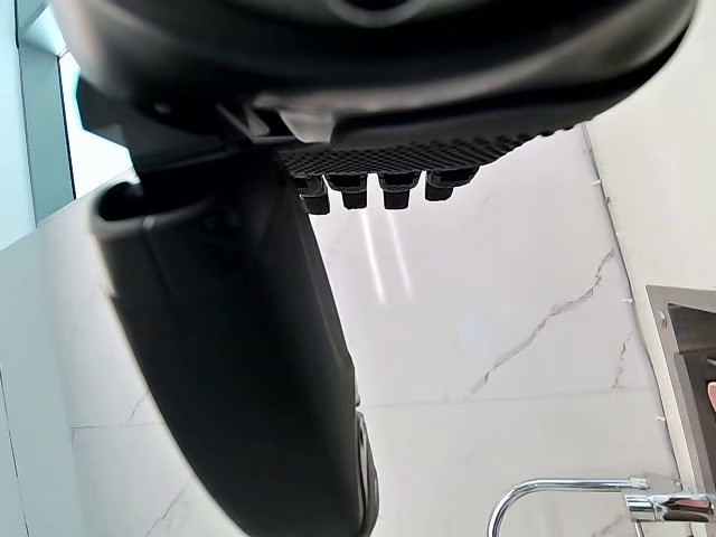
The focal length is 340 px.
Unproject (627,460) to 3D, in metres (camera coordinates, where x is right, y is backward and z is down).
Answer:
(0.447, -0.576, 0.322)

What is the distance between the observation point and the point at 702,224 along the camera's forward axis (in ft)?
1.165

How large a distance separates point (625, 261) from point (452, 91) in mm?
695

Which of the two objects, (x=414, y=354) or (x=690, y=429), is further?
(x=414, y=354)

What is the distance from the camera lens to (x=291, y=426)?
0.061 metres

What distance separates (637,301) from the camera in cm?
57.4

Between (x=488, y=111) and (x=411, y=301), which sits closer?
(x=488, y=111)

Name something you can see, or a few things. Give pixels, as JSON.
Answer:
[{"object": "faucet", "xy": [580, 484]}]

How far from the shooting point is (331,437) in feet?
0.227

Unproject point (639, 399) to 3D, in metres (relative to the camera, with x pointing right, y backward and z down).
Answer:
(0.462, -0.571, 0.215)

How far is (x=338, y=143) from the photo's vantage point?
71 mm

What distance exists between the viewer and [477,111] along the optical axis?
0.063 m

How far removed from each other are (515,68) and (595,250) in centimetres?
66.7

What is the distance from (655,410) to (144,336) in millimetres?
758

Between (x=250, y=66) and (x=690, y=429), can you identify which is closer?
(x=250, y=66)

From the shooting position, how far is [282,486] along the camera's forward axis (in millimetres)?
65

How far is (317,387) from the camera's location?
6.4 cm

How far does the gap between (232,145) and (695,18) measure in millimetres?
429
